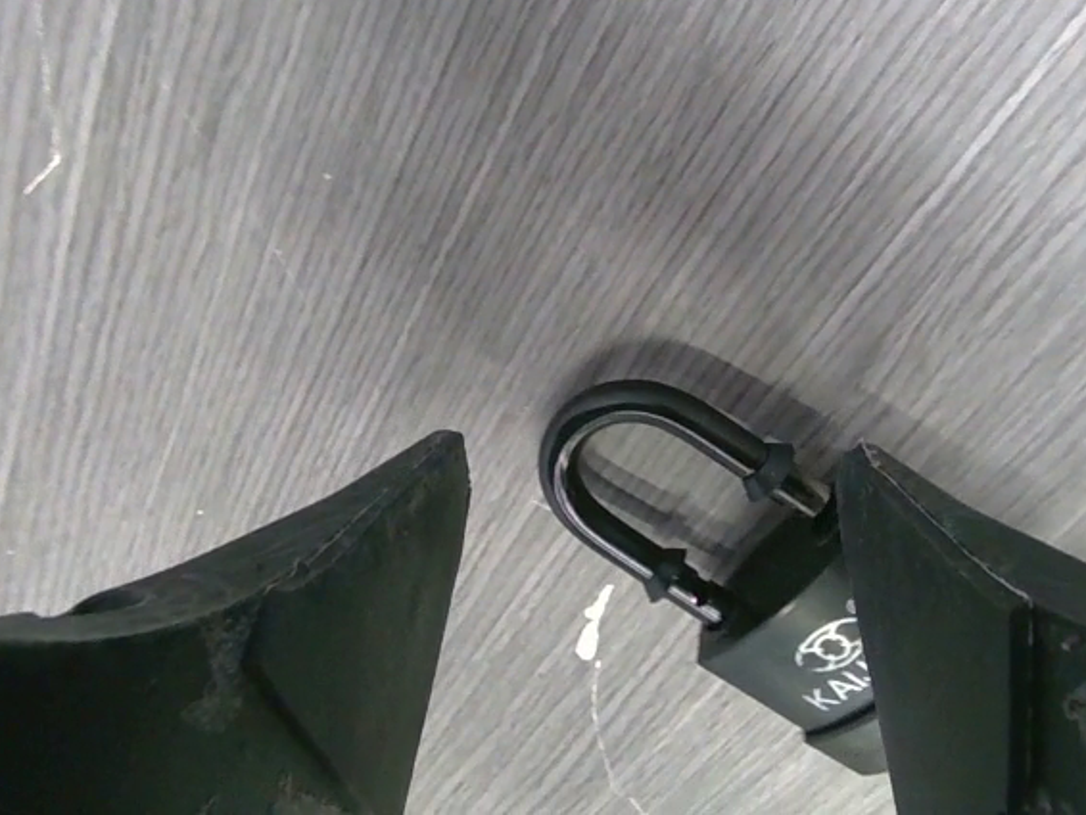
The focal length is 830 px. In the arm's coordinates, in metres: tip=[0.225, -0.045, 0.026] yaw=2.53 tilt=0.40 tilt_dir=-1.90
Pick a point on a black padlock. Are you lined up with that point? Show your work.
Black padlock: pixel (779, 641)
Spot straight below the gripper: (660, 413)
Offset right in the image ≈ 0.026 m
Offset up in the image ≈ -0.039 m
Image right, in the arm's axes = (cos(yaw), sin(yaw)) = (cos(2.53), sin(2.53)) = (-0.819, 0.574)
Image up, in the arm's axes = (-sin(yaw), cos(yaw)) = (-0.574, -0.819)
Move = offset right · image right + offset up · image up = 0.026 · (-0.819, 0.574) + (-0.039) · (-0.574, -0.819) = (0.001, 0.047) m
Target = tip + move = (0.225, -0.045) + (0.001, 0.047) = (0.226, 0.002) m
Length of the move = √(0.001² + 0.047²) = 0.047 m
Lined up (within 0.02 m)? 0.047 ≥ 0.02, so no
